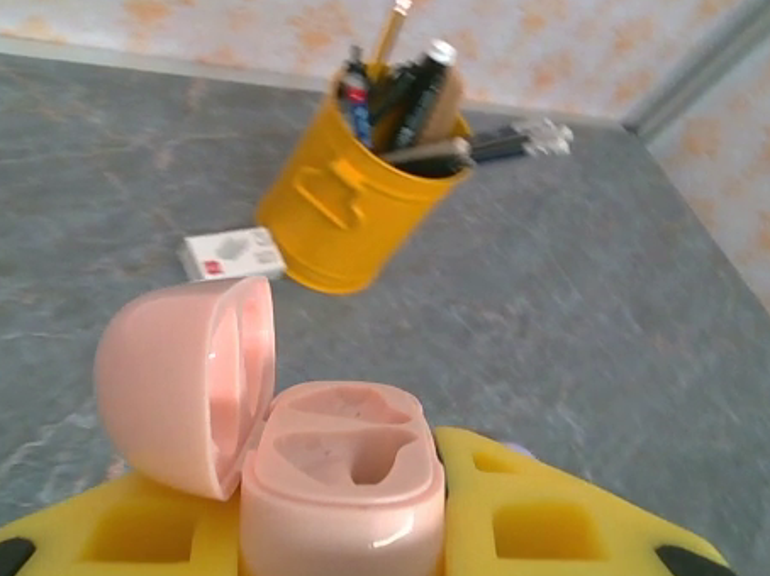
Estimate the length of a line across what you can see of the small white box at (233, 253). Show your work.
Actual size ~ 5.9 cm
Edge pixels: (180, 255), (278, 252)
Apparent size = sqrt((278 - 180)**2 + (255 - 252)**2) = 98 px
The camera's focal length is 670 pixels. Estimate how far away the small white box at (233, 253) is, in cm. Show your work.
Depth = focal length * actual size / apparent size = 670 * 5.9 / 98 = 40.3 cm
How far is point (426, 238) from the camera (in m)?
0.50
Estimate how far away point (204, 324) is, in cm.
6.7
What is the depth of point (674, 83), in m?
0.79
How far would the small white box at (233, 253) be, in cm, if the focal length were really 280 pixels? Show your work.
Depth = focal length * actual size / apparent size = 280 * 5.9 / 98 = 16.9 cm
